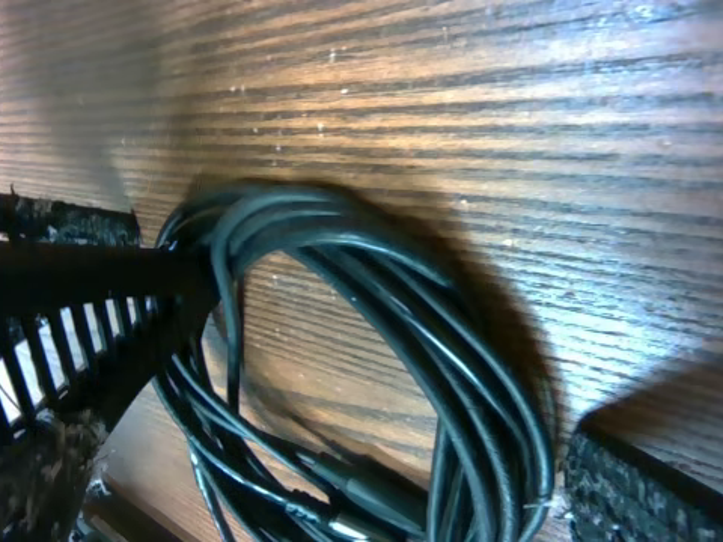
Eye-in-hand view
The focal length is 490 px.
(1) what depth is the surface at (538, 443) at
Reply in plain English.
Solution: The depth at the surface at (538, 443) is 0.096 metres.
(2) what depth is the surface at (383, 328) at
Reply in plain English.
Solution: The depth at the surface at (383, 328) is 0.098 metres.
(3) what depth is the surface at (571, 423) at
Reply in plain English.
Solution: The depth at the surface at (571, 423) is 0.097 metres.
